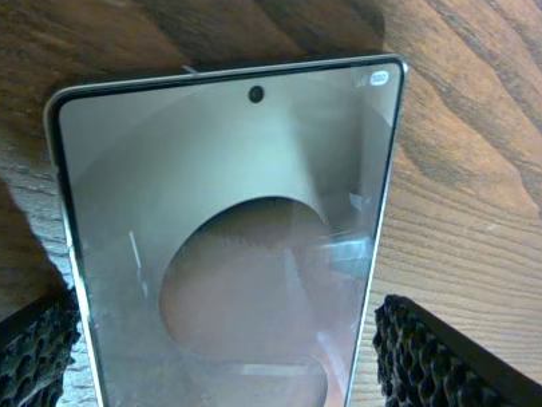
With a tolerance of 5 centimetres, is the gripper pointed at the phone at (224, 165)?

yes

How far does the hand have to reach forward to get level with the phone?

approximately 1.5 centimetres

